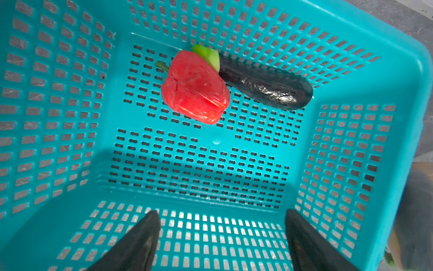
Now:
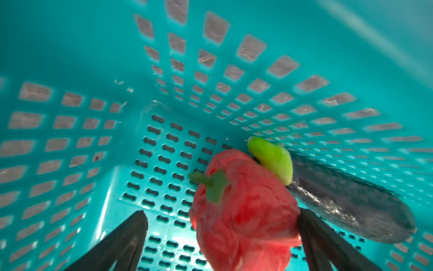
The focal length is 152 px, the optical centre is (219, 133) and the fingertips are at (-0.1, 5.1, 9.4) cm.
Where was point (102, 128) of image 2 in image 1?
[103, 56]
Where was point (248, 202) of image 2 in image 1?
[187, 68]
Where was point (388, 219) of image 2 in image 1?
[287, 85]
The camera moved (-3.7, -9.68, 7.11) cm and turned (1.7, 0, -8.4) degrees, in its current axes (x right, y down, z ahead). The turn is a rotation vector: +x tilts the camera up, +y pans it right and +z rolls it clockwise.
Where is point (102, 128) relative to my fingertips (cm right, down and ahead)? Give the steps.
Same point in image 1: (103, 56)
Lens distortion: small, but non-square pixels can throw off triangulation
Depth ≈ 9.8 cm
Right of the camera = (x - centre x) × depth / focal length = (102 - 219) × 9.8 / 152 = -7.5 cm
Down from the camera = (y - centre y) × depth / focal length = (128 - 133) × 9.8 / 152 = -0.3 cm
Offset = (right, down, depth) - fingertips = (-7.5, -0.3, 9.8) - (-0.1, 5.1, 9.4) = (-7.4, -5.4, 0.4) cm
Between the fingers? no
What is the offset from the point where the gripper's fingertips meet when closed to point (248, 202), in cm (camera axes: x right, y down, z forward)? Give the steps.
Same point in image 1: (187, 68)
Lens distortion: small, but non-square pixels can throw off triangulation
Depth ≈ 8.1 cm
Right of the camera ≈ 1.6 cm
Down from the camera ≈ 3.4 cm
Offset = (right, down, depth) - fingertips = (1.6, 3.4, 8.1) - (-0.1, 5.1, 9.4) = (1.7, -1.7, -1.3) cm
Between the fingers? no
